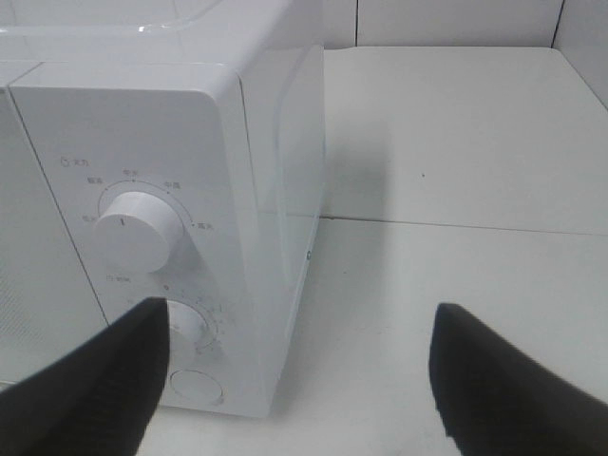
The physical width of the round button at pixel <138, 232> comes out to 3cm.
